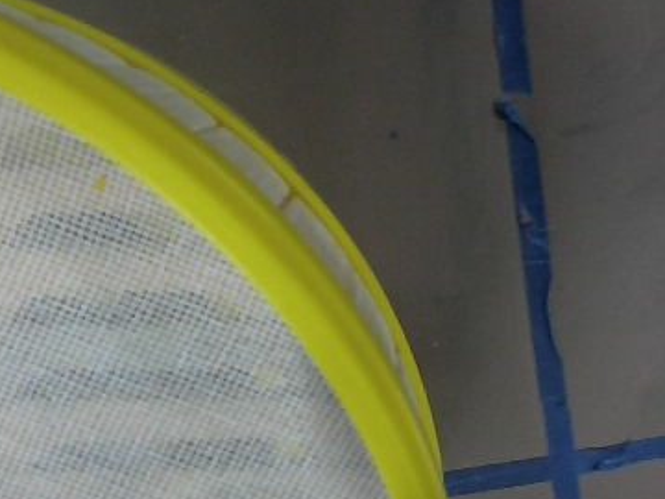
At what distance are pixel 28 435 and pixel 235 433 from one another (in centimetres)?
4.2

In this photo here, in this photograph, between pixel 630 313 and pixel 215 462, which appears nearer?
pixel 215 462

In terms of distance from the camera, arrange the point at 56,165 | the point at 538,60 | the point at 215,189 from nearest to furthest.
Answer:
the point at 215,189 < the point at 56,165 < the point at 538,60

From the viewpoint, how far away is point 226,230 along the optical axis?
118 mm

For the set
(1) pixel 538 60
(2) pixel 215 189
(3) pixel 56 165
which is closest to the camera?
(2) pixel 215 189

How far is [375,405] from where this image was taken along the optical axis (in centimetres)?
12.5

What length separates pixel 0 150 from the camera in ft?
0.503

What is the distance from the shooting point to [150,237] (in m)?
0.155

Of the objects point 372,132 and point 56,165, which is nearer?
point 56,165

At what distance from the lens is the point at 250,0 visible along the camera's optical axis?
11.09 inches

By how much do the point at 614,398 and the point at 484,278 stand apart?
0.215 feet

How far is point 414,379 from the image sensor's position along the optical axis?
0.533 feet

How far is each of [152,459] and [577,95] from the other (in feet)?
0.622

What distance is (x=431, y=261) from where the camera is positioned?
0.294 meters

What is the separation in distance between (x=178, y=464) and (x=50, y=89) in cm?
8.4

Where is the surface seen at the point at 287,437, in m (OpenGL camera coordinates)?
(-0.009, -0.036, -0.163)

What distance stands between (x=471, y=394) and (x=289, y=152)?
106 millimetres

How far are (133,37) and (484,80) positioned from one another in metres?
0.114

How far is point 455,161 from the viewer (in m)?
0.289

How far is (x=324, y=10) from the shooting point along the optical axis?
28.2 cm

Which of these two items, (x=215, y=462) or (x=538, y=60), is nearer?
(x=215, y=462)

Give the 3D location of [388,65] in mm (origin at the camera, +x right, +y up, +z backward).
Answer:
(19, 60, -285)

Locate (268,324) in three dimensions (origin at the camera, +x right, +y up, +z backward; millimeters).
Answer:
(-12, -14, -157)
